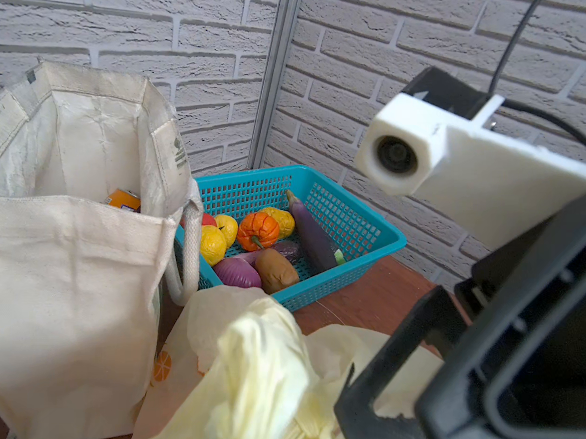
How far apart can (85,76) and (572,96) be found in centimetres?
68.0

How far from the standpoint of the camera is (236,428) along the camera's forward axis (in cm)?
7.5

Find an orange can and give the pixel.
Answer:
[122, 200]

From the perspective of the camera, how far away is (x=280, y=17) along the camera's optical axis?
713 millimetres

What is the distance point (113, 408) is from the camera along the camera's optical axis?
0.27m

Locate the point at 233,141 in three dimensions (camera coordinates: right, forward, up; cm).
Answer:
(-15.4, 79.2, 18.1)

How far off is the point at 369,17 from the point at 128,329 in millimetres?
668

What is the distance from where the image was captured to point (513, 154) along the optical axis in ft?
0.37

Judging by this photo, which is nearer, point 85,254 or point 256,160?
point 85,254

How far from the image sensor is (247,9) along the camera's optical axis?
64.3cm

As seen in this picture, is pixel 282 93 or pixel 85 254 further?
pixel 282 93

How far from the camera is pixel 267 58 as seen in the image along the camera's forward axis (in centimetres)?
75.3

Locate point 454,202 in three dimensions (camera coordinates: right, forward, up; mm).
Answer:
(61, 134, 5)

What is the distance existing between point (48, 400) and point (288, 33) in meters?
0.76

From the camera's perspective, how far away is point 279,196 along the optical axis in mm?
653

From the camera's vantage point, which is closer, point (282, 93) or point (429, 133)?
point (429, 133)

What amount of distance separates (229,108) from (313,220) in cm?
32.6

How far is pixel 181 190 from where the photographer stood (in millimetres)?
248
